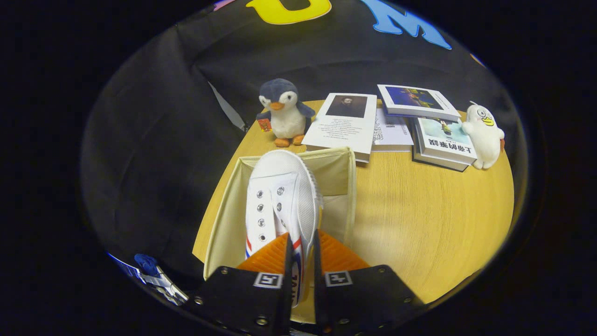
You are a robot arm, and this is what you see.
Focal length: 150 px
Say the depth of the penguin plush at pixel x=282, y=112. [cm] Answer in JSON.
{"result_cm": 38.2}

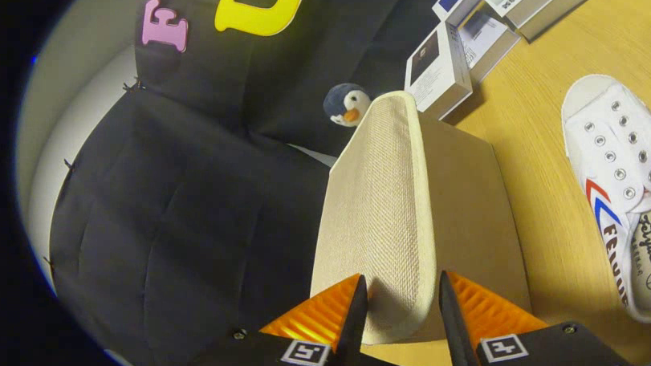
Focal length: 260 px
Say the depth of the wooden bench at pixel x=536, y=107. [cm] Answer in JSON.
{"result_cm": 23.4}

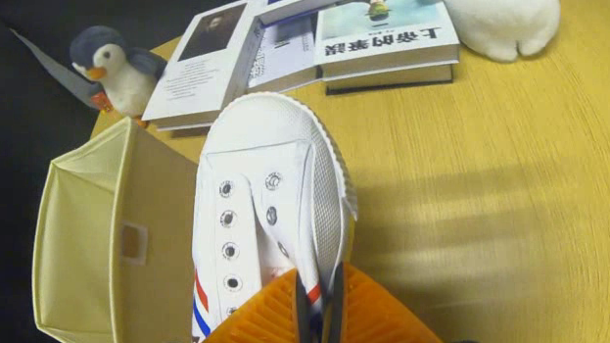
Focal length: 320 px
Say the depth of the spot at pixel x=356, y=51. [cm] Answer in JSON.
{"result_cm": 34.0}

